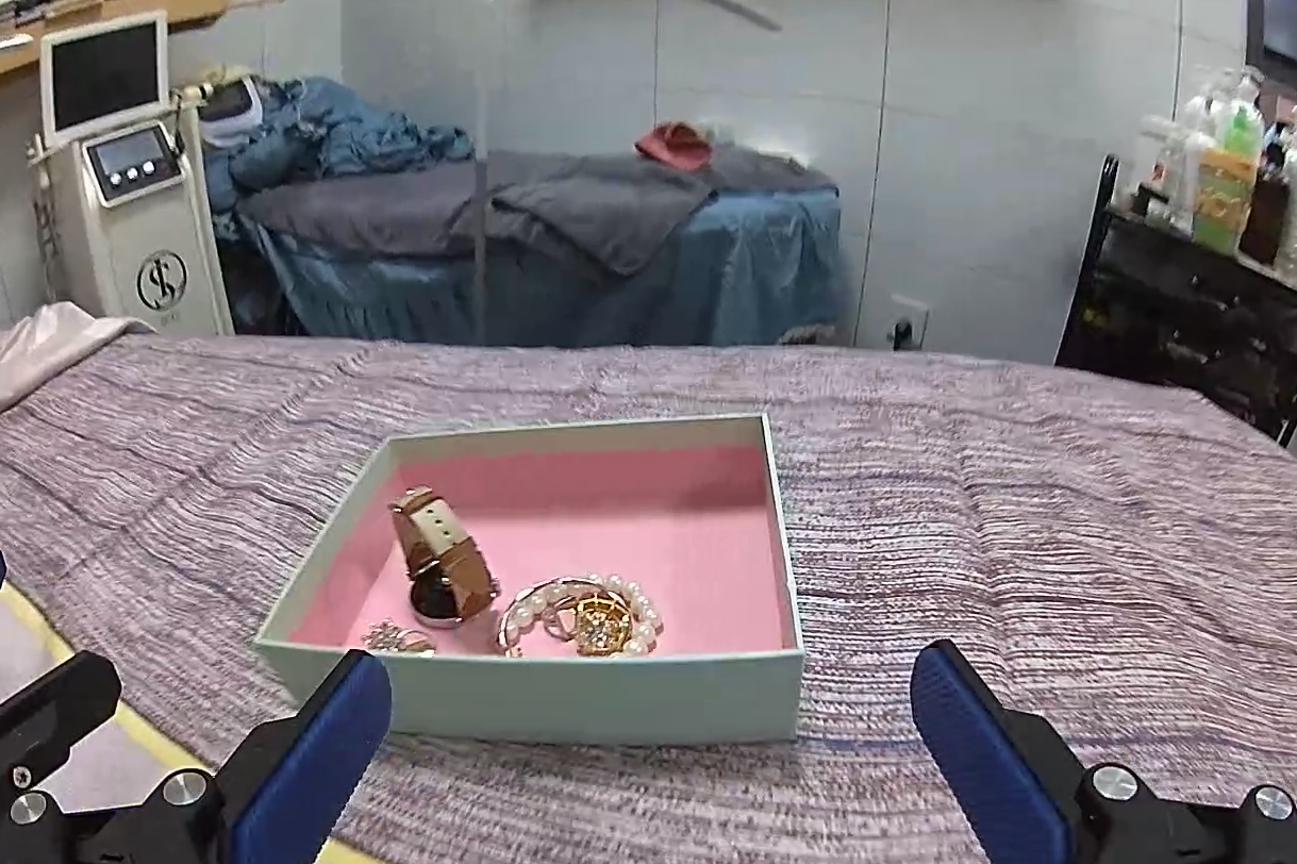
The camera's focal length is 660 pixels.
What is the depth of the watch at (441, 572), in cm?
27.5
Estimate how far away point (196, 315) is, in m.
1.23
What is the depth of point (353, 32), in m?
2.06
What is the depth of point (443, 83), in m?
1.87
